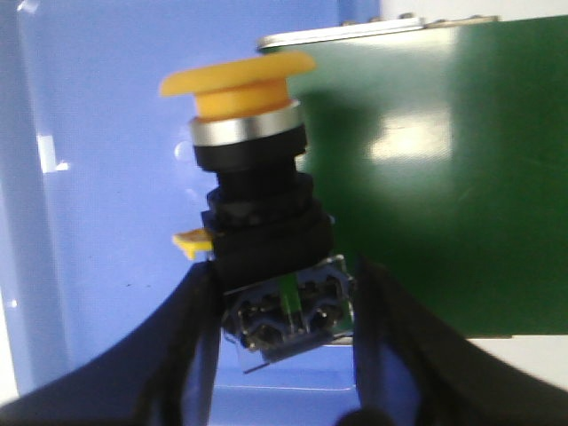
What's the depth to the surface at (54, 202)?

~317 mm

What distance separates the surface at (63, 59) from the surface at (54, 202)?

~102 mm

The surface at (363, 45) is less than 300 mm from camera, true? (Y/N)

Y

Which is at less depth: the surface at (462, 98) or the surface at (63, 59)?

the surface at (462, 98)

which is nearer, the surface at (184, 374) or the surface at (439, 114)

the surface at (184, 374)

